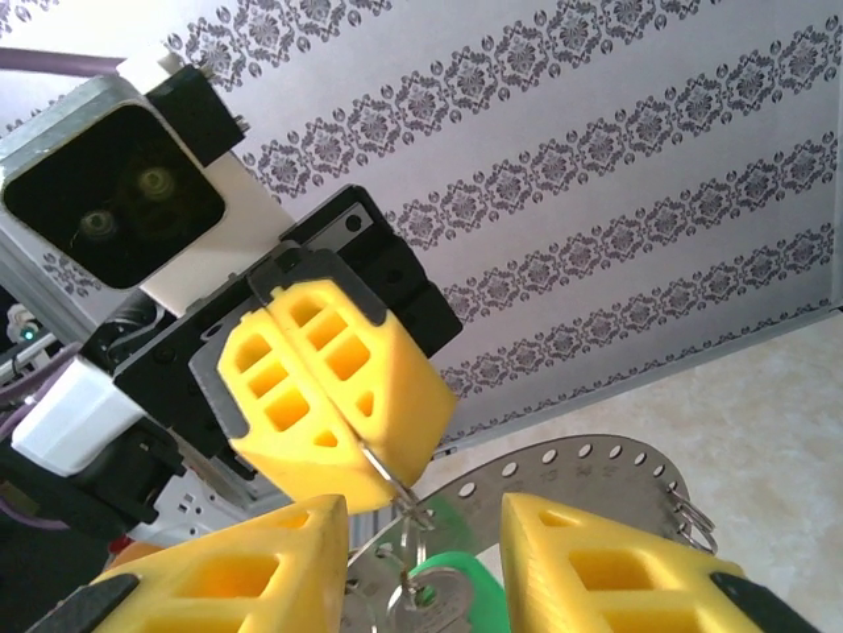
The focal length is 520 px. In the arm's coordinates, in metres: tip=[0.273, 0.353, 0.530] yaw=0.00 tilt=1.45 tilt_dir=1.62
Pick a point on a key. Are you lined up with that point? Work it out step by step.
Key: at (445, 590)
Where the gripper would land if it went straight down: (466, 579)
Gap right in the picture ≈ -0.005 m
Gap up in the picture ≈ 0.000 m
Picture right, in the arm's axes = (cos(yaw), sin(yaw)) = (cos(0.00), sin(0.00)) = (1.000, 0.000)
Picture up, in the arm's axes = (-sin(yaw), cos(yaw)) = (0.000, 1.000)
Move = gap right * picture right + gap up * picture up = -0.005 * (1.000, 0.000) + 0.000 * (0.000, 1.000) = (-0.005, 0.000) m
New position = tip + move = (0.273, 0.353) + (-0.005, 0.000) = (0.268, 0.353) m
Distance to move = sqrt((-0.005)^2 + 0.000^2) = 0.005 m
Lined up (within 0.02 m)? 0.005 < 0.02, so yes
